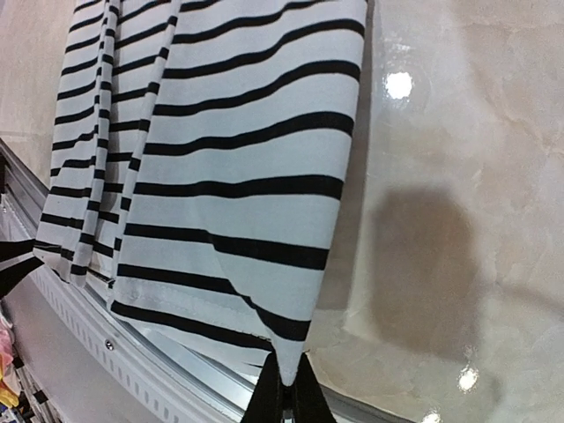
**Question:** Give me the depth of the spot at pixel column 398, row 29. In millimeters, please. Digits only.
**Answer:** 95

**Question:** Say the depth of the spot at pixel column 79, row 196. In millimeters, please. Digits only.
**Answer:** 160

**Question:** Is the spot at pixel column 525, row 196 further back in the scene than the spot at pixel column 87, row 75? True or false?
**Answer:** False

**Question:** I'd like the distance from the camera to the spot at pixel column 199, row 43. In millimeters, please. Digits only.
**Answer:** 125

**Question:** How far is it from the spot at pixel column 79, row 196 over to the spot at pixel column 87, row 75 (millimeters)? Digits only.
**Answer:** 86

